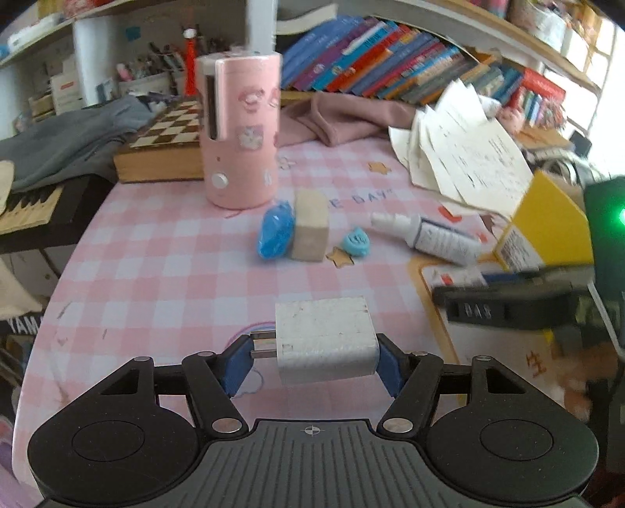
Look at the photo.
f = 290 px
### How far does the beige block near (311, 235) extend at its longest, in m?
0.068 m

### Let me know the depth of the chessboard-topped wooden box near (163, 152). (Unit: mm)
306 mm

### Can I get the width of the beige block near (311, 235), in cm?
2.8 cm

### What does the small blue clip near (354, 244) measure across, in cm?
2.6 cm

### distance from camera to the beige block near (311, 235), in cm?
24.3 cm

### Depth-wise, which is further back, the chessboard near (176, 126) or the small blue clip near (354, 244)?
The chessboard

